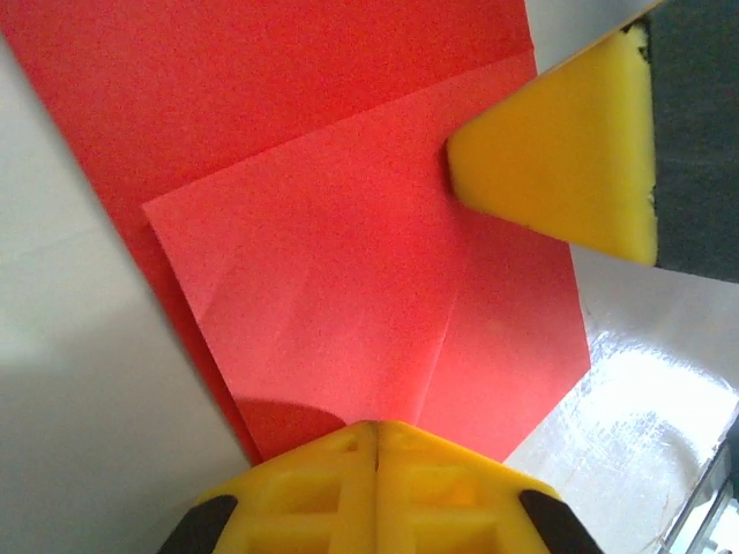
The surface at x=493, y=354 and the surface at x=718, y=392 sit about 176 millimeters from each other.
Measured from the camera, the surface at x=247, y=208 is 73 millimeters away.
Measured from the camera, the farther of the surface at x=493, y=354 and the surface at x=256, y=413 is the surface at x=493, y=354.
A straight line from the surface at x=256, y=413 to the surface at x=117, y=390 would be 23 millimeters long.
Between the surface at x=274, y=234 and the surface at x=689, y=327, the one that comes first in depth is the surface at x=274, y=234.
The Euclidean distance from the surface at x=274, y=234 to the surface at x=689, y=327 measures 187 millimeters.
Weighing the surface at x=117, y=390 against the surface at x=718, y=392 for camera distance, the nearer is the surface at x=117, y=390.
